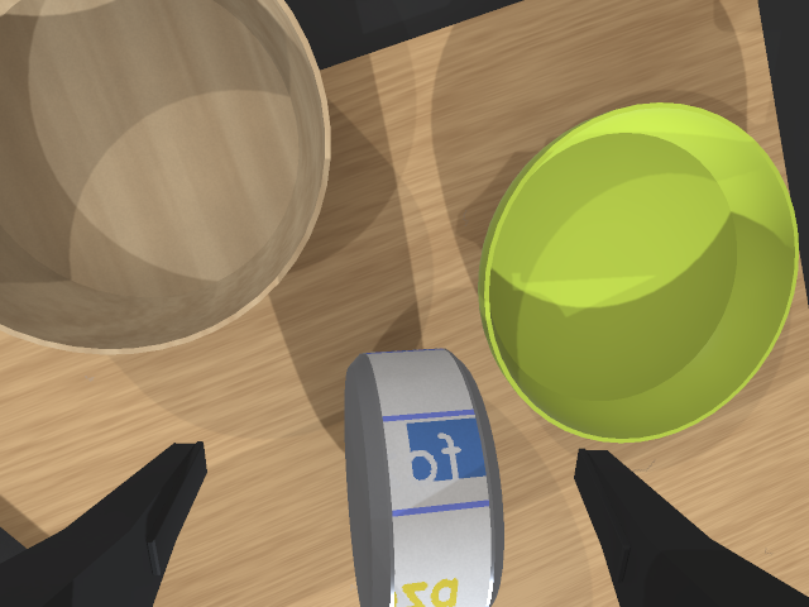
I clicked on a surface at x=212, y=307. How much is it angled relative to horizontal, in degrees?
81

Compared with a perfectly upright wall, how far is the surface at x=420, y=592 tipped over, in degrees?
80

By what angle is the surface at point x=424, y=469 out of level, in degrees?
36

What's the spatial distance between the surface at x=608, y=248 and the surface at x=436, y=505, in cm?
12.8

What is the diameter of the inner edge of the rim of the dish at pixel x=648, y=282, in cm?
11.8

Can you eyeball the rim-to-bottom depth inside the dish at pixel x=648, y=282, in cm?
2.1

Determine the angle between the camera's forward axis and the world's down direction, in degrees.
16

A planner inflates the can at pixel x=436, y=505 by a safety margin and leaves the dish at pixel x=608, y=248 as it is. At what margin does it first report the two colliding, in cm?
1.5

